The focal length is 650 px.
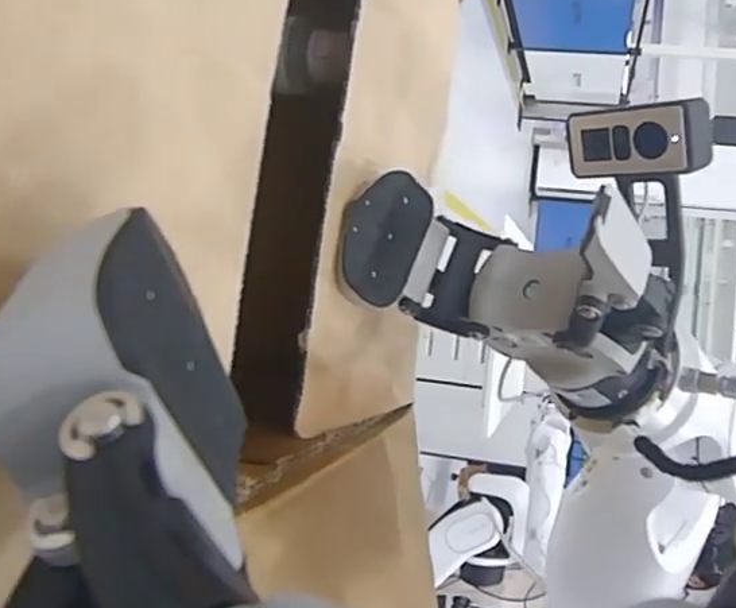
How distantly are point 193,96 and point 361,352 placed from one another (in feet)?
0.58

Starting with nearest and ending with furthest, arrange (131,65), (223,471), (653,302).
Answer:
(223,471)
(131,65)
(653,302)

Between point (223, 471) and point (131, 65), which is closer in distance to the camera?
point (223, 471)

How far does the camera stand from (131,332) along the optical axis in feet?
0.31

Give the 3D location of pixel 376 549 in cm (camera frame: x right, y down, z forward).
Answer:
(0.5, 10.1, 28.1)

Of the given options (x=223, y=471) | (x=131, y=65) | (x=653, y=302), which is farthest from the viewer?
(x=653, y=302)

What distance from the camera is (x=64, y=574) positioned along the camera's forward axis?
8.9cm

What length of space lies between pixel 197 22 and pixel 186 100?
0.02 metres

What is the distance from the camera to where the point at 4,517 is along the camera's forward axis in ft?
0.40

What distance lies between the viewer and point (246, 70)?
0.16 metres

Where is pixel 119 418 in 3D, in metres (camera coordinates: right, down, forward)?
(-0.029, 0.013, 0.083)

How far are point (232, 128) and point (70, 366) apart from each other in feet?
0.29

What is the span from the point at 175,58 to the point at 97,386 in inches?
3.14

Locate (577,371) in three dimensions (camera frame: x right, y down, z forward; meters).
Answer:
(0.091, 0.030, 0.276)

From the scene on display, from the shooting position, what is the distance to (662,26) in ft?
17.13

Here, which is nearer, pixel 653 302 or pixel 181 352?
pixel 181 352

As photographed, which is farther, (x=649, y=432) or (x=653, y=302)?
(x=649, y=432)

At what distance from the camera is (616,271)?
20.5 cm

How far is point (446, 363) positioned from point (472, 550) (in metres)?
1.31

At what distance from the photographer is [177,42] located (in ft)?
0.45

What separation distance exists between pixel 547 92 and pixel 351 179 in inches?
234.65

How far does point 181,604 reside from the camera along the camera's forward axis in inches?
2.81

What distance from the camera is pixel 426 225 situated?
0.939ft
